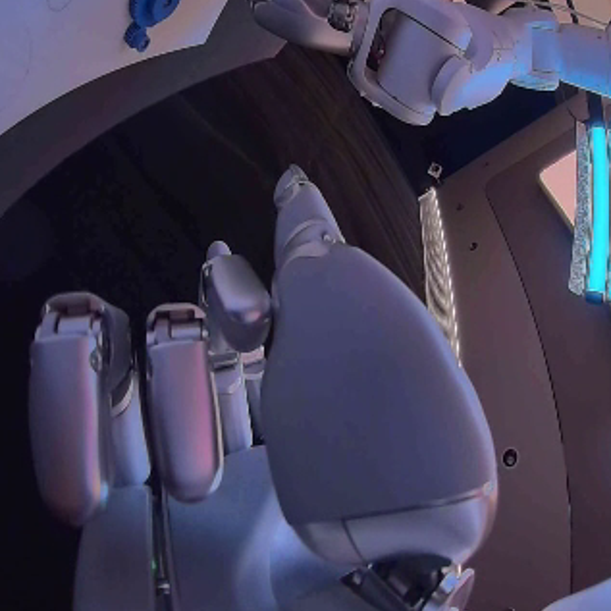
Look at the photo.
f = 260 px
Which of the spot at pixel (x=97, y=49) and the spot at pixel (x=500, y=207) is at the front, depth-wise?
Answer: spot at pixel (x=97, y=49)
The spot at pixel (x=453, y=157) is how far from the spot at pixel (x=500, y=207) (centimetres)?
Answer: 86
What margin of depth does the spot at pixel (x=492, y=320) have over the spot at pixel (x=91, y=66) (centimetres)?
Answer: 144
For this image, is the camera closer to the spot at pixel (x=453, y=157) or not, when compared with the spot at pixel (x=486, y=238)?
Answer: no
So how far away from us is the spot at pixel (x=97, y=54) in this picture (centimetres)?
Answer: 15
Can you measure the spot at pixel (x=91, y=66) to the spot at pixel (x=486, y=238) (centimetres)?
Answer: 255
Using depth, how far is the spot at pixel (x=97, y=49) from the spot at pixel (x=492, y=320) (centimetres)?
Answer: 212
